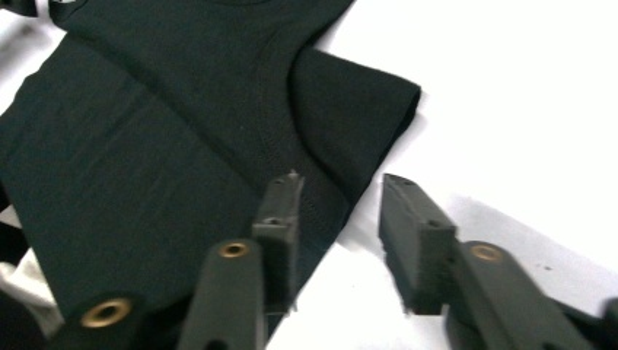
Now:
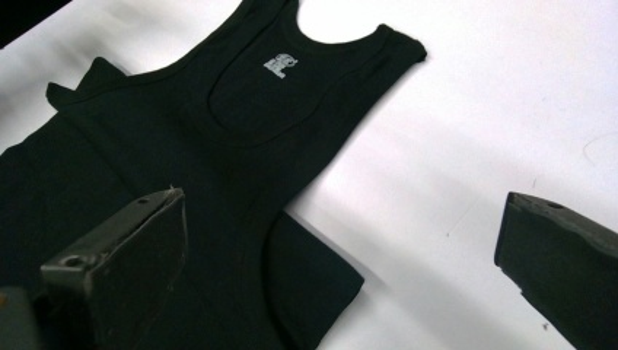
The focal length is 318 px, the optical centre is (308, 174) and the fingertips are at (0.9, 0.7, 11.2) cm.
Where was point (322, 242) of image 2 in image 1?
[360, 64]
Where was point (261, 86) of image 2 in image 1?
out of view
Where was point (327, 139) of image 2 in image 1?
out of view
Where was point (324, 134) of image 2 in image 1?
out of view
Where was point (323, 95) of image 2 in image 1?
out of view
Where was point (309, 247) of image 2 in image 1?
[344, 69]
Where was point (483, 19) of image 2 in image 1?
out of view
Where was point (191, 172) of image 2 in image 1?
[196, 26]
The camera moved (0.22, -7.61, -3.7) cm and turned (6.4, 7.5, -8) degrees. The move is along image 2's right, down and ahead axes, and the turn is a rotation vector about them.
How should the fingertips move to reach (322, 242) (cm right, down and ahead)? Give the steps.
Match in image 1: (360, 64)
Lens distortion: small
Without the rotation = (360, 64) rotated by (-6.4, -7.5, 8) degrees = (329, 109)
Disparity in y = 109 - 242 = -133 px
Pixels from centre = 109 - 174 = -65 px
Depth = (focal length × move down - pixels from centre × move ahead) / disparity = (318 × (-7.61) - (-65) × (-3.7)) / (-133) = (-2419.98 - 240.5) / (-133) = -2660.48 / (-133) = 20.0 cm
Right of the camera = (x - centre x) × depth / focal length = (322 - 308) × 20.0 / 318 = 0.9 cm
Down from the camera = (y - centre y) × depth / focal length = (242 - 174) × 20.0 / 318 = 4.3 cm
Offset = (right, down, depth) - fingertips = (0.9, 4.3, 20.0) - (0.9, 0.7, 11.2) = (0.0, 3.6, 8.8) cm
Is that point where the fingertips would close? no
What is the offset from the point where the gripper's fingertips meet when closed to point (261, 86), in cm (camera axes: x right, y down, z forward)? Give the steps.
Match in image 1: out of view, so can't triangulate
Depth ≈ 28.0 cm
Right of the camera = (x - centre x) × depth / focal length = (261 - 308) × 28.0 / 318 = -4.1 cm
Down from the camera = (y - centre y) × depth / focal length = (86 - 174) × 28.0 / 318 = -7.7 cm
Offset = (right, down, depth) - fingertips = (-4.1, -7.7, 28.0) - (0.9, 0.7, 11.2) = (-5.0, -8.4, 16.8) cm
Is that point where the fingertips would close? no
